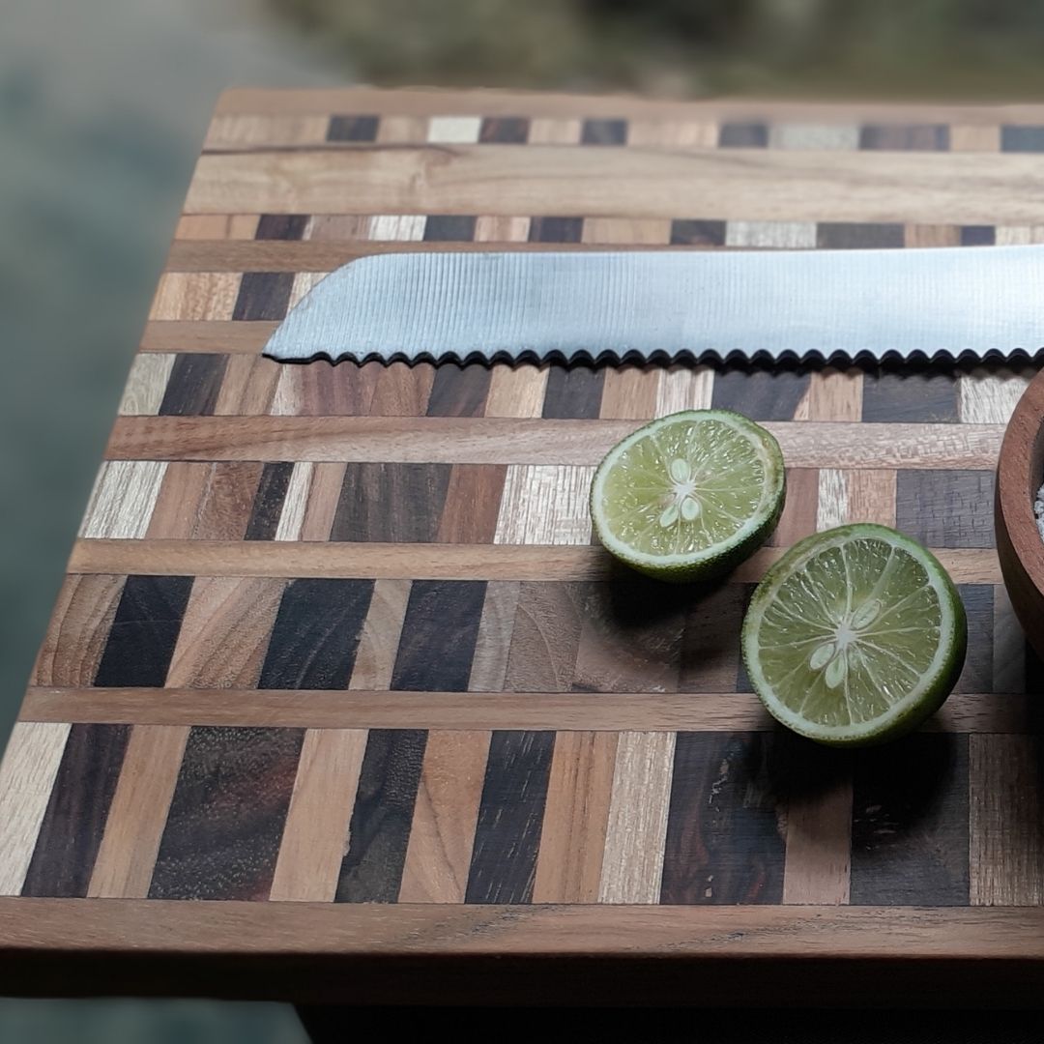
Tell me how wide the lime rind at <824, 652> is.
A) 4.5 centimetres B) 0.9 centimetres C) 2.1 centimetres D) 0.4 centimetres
A)
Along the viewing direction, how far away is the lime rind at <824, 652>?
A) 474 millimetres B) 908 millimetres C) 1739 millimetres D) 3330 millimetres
A)
